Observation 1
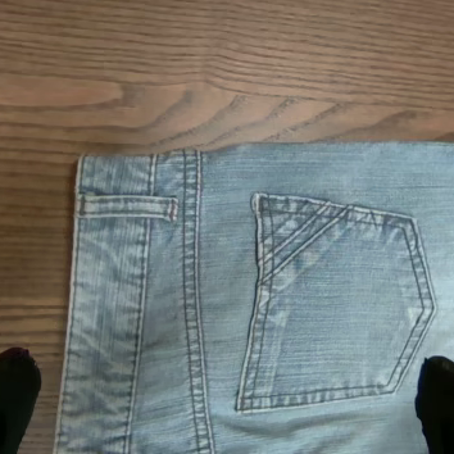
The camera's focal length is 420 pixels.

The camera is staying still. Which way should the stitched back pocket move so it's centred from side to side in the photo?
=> Left
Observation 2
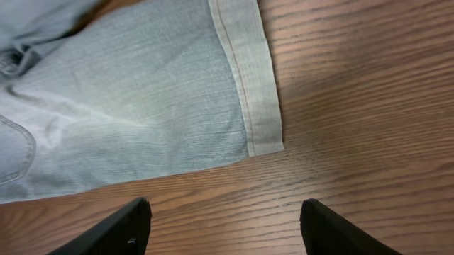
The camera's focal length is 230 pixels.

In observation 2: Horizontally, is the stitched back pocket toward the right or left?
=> Left
